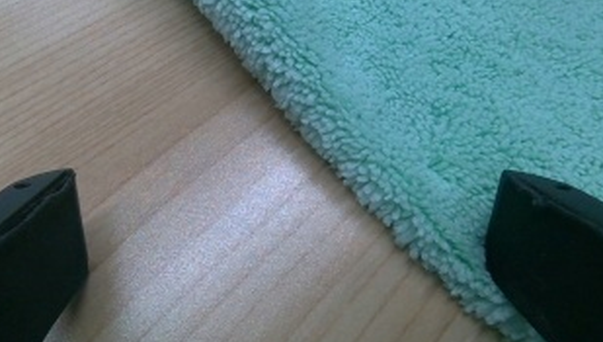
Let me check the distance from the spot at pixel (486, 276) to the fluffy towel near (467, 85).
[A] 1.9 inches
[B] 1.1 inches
[A]
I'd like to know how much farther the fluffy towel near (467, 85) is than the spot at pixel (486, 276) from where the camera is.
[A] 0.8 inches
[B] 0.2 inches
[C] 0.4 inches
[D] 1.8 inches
[A]
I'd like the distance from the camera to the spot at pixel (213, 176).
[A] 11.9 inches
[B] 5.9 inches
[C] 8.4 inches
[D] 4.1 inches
[D]
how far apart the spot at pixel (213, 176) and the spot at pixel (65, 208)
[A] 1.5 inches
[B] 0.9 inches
[A]
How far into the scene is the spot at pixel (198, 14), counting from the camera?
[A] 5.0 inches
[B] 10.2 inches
[A]
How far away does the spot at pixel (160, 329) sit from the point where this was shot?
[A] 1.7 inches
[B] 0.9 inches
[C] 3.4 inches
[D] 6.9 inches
[C]
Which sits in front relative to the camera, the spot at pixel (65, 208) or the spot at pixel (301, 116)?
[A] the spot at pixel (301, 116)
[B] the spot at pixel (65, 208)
[B]
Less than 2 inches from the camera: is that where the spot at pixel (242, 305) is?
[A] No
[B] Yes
[A]
